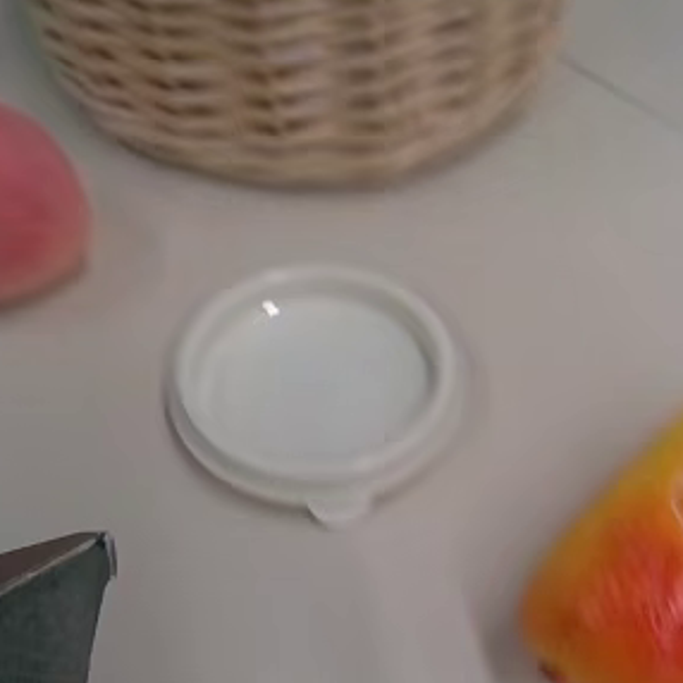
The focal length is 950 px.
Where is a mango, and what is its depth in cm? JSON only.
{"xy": [641, 617], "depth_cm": 19.2}
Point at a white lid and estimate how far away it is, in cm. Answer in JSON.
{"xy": [318, 378], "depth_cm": 27.5}
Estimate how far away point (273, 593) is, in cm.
24.4
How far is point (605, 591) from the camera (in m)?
0.20
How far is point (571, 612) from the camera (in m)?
0.20
